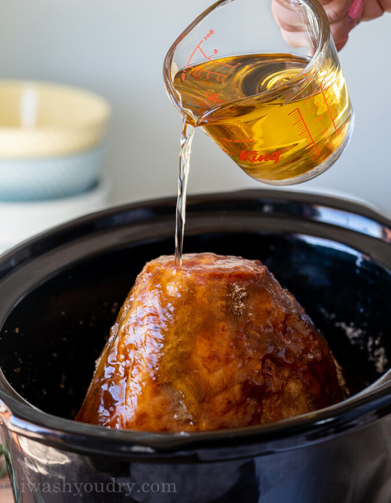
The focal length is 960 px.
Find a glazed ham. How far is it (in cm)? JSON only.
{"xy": [210, 350], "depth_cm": 57.1}
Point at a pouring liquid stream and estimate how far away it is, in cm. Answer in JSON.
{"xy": [183, 187], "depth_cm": 59.3}
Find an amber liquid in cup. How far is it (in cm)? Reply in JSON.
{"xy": [267, 113], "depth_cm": 54.6}
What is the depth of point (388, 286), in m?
0.630
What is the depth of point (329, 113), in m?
0.585
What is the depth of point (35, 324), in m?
0.616
